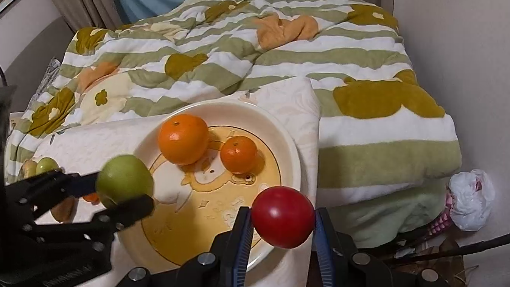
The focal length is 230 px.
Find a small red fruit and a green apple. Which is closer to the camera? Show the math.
Small red fruit: pixel (282, 212), depth: about 10.8 cm
Green apple: pixel (124, 178), depth: about 14.6 cm
Depths: 10.8 < 14.6
Answer: small red fruit
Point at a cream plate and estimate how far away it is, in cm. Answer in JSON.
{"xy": [200, 197], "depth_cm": 22.5}
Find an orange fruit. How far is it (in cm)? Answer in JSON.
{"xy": [183, 139], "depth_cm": 21.7}
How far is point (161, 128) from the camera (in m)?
0.230
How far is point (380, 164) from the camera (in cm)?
37.1
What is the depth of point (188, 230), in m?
0.207
